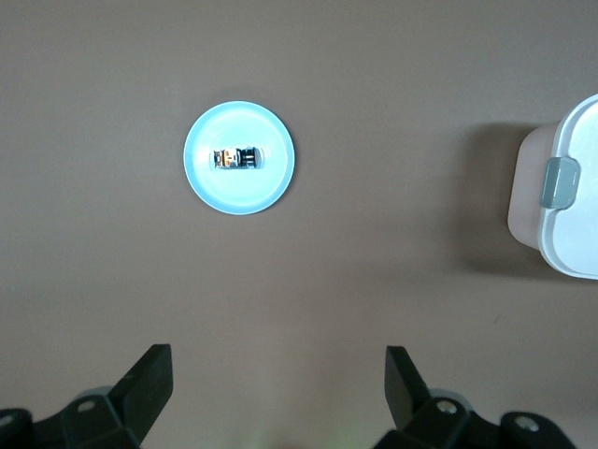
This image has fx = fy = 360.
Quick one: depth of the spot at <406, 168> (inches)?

~24.1 inches

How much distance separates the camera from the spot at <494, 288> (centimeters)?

~63.4 centimeters

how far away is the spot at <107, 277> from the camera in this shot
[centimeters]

~65.4 centimeters

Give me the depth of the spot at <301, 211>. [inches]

~24.7 inches

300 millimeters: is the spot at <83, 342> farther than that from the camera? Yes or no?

yes

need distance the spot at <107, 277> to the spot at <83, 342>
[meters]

~0.139 meters

